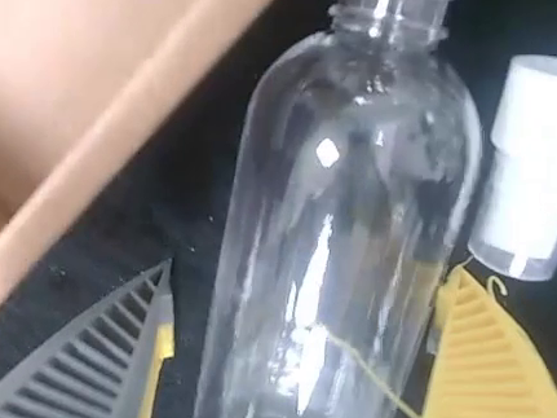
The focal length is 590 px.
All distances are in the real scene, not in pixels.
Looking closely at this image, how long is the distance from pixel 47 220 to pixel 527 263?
3.91 inches

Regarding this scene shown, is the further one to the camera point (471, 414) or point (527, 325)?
point (527, 325)

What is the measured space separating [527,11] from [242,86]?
6.3cm

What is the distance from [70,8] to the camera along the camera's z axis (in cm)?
13.0

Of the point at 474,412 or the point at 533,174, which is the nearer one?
the point at 474,412

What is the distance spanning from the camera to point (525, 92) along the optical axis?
0.118 meters

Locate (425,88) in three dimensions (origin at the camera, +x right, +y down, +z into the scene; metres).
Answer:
(0.025, -0.020, 0.101)

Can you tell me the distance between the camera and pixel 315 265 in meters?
0.106

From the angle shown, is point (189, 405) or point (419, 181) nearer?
point (419, 181)

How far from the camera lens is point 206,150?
141 millimetres

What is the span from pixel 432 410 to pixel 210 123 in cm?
8.0

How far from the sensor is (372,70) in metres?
0.100

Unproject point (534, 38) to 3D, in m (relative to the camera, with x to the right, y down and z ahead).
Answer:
(0.055, -0.037, 0.129)

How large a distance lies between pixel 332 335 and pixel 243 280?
0.019 m

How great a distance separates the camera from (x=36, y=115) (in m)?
0.139

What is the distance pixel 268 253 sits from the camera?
0.108m

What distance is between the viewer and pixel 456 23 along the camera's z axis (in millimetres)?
129

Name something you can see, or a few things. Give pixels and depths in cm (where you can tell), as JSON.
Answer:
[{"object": "cardboard box", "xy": [39, 88], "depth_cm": 13.6}, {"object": "clear open-necked bottle", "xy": [341, 268]}]
